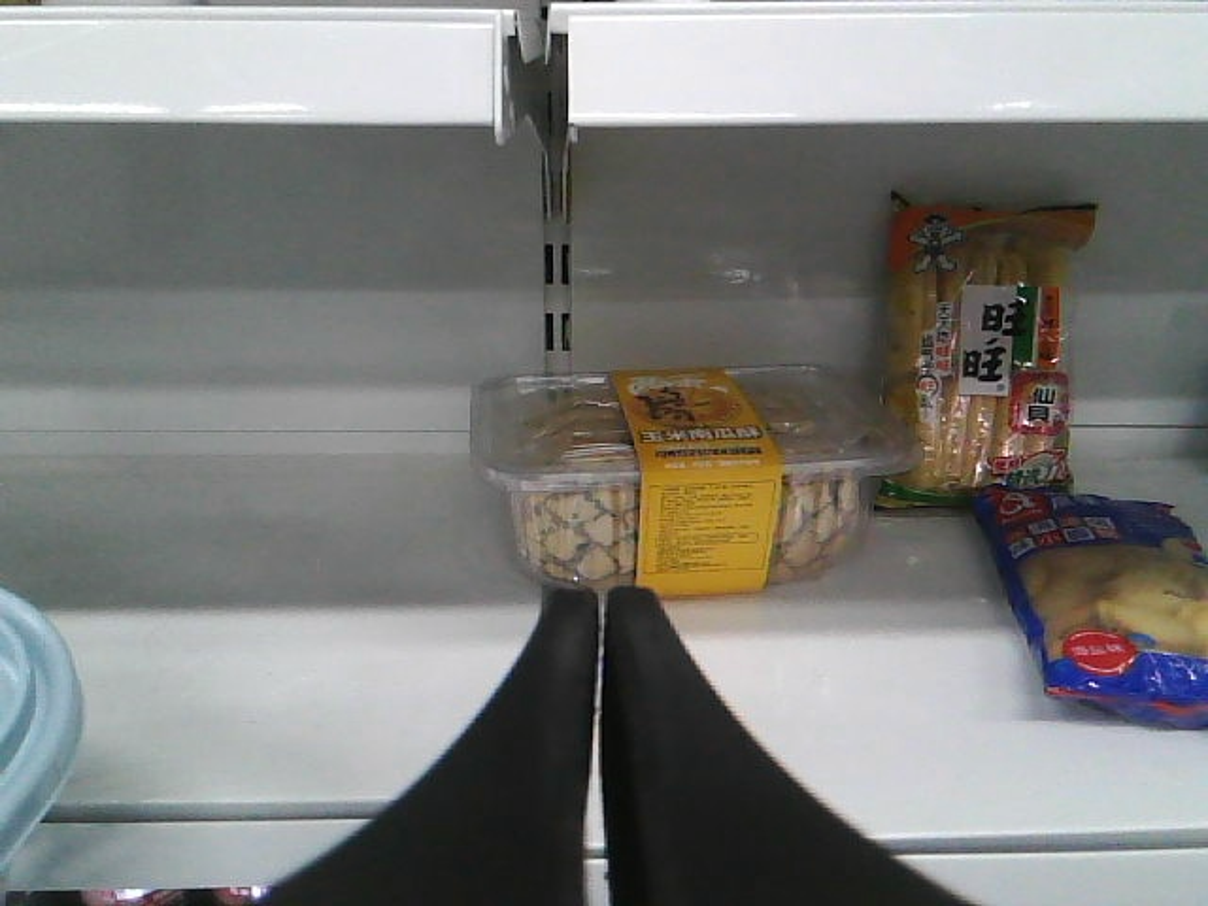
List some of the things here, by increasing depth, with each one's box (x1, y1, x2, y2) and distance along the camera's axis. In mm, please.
1. light blue round object: [0, 589, 83, 891], 277 mm
2. blue snack bag: [974, 485, 1208, 729], 456 mm
3. clear plastic food container: [472, 366, 917, 589], 497 mm
4. red gold snack bag: [878, 204, 1095, 506], 596 mm

